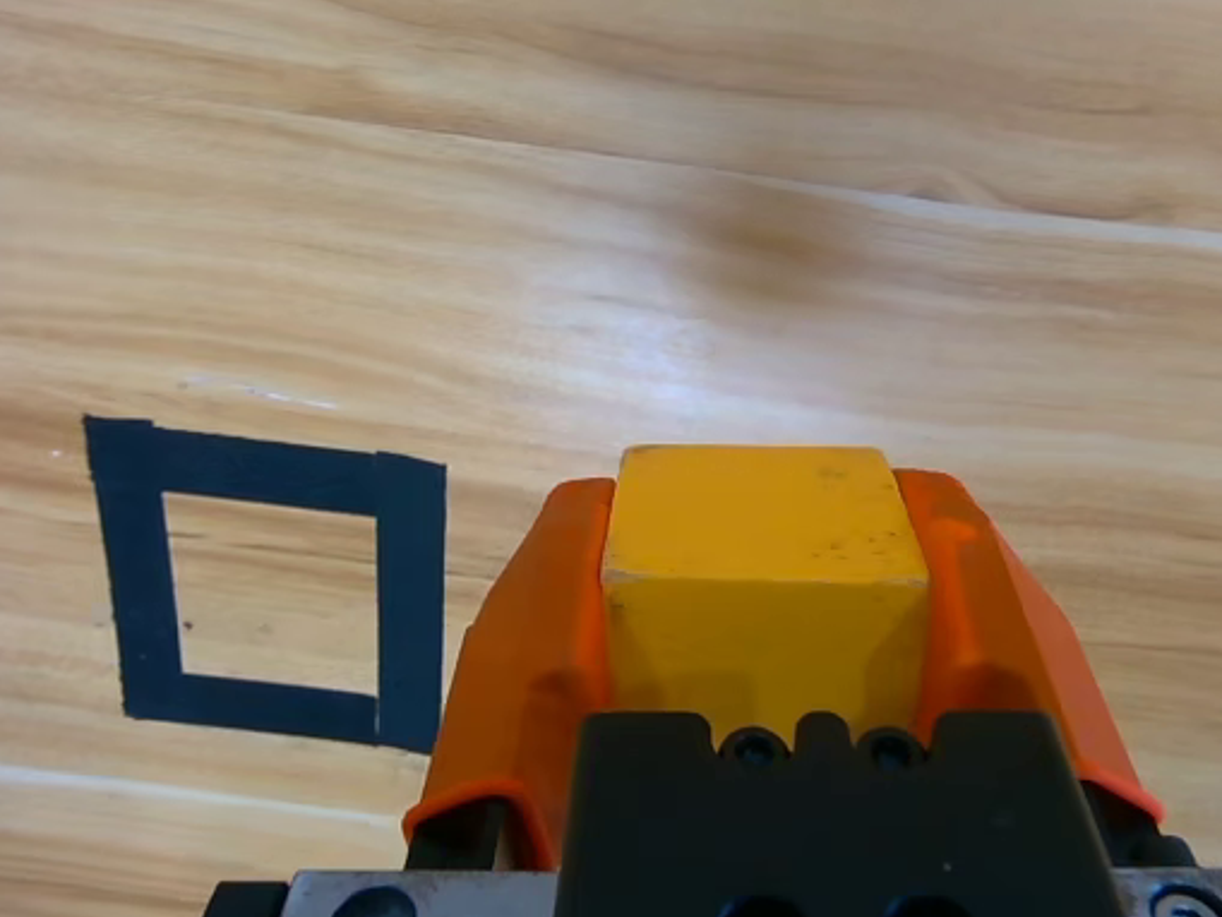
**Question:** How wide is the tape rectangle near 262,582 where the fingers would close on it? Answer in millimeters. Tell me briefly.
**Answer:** To grasp the tape rectangle near 262,582, the gripper must open about 100 mm.

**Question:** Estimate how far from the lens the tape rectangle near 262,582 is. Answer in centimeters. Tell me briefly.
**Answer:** From the viewpoint of this photo, the tape rectangle near 262,582 is 27.7 cm away.

